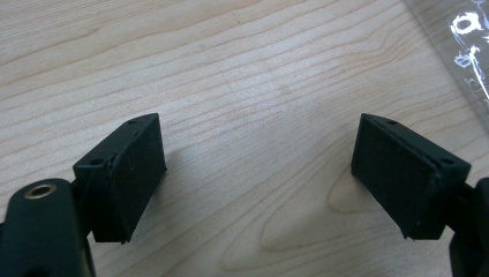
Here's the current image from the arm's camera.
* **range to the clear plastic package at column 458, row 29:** 0.135 m.
